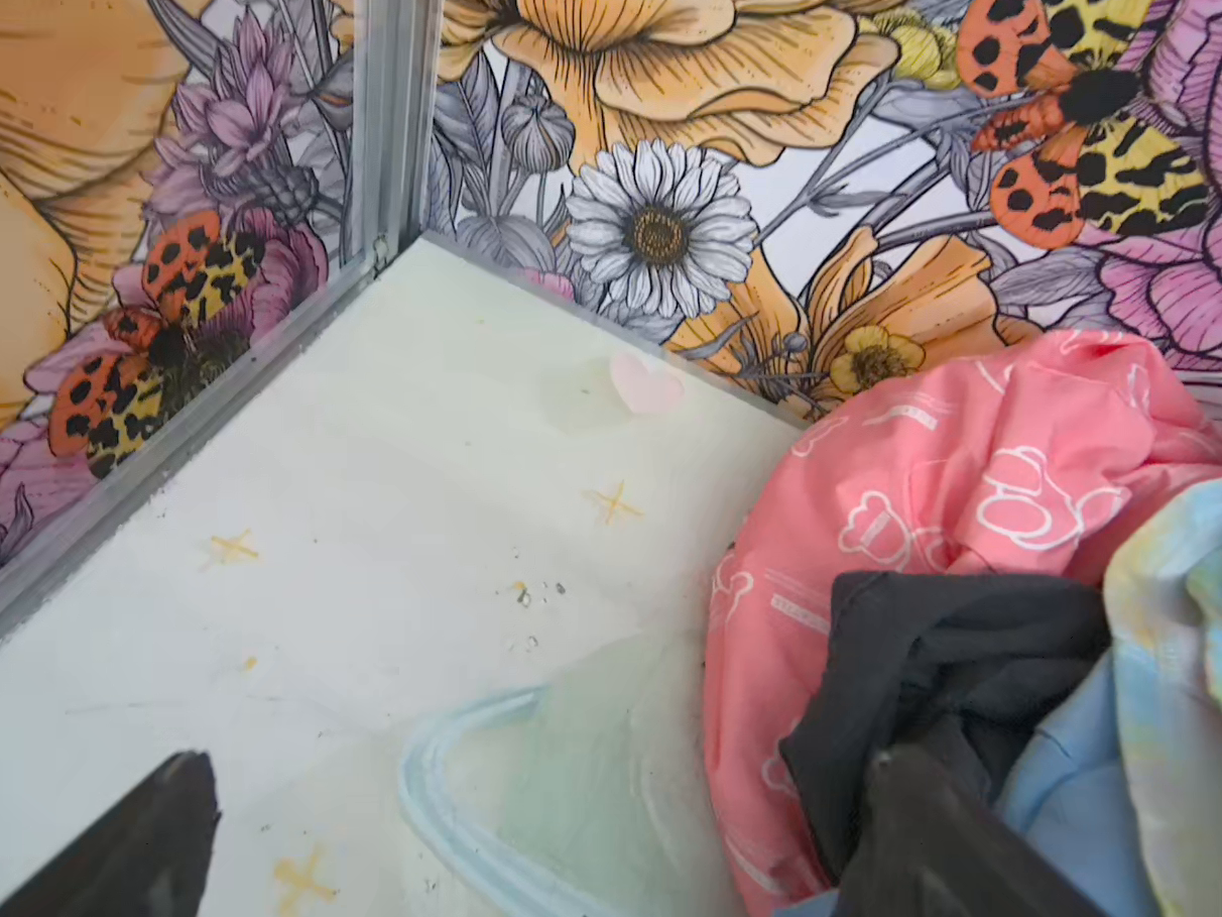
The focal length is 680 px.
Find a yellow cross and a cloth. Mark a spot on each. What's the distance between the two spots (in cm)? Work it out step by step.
Yellow cross: pixel (300, 876), depth ≈ 24.9 cm
Cloth: pixel (959, 658), depth ≈ 23.7 cm
Offset in the image plane ≈ 24.7 cm
Depth offset = 24.9 - 23.7 = 1.2 cm
Straight-line distance = √(offset in the image plane² + depth offset²) = √(24.7² + 1.2²) = 24.7 cm
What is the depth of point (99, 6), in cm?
25.6
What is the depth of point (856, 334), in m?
0.440
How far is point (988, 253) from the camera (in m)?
0.380
